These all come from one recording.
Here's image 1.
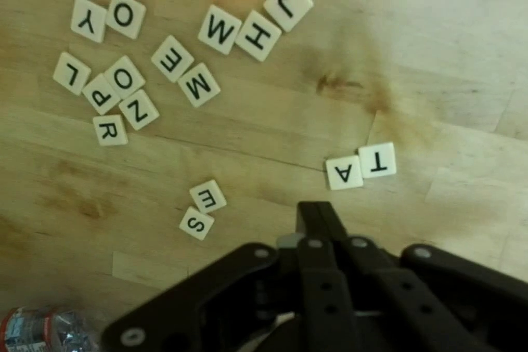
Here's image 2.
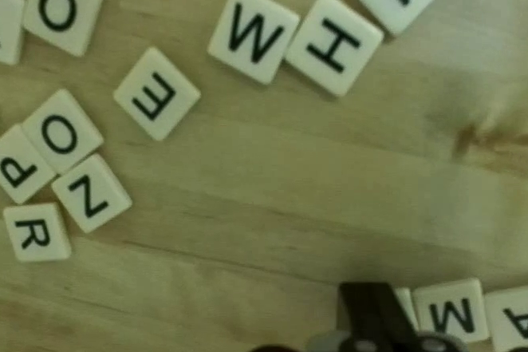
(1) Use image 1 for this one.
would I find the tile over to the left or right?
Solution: right
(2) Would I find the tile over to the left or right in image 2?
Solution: left
